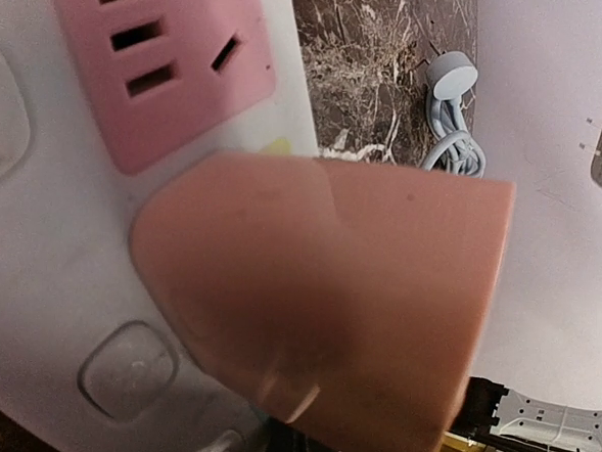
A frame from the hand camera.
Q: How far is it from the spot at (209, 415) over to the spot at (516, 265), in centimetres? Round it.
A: Somewhere around 66cm.
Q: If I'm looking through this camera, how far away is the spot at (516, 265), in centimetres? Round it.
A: I'd estimate 57cm.
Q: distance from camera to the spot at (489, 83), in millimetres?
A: Approximately 525mm.
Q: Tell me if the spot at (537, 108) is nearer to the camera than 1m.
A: Yes
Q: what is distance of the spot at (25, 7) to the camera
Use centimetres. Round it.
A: 2cm or so.
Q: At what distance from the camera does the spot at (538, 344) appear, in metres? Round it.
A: Roughly 0.56m.
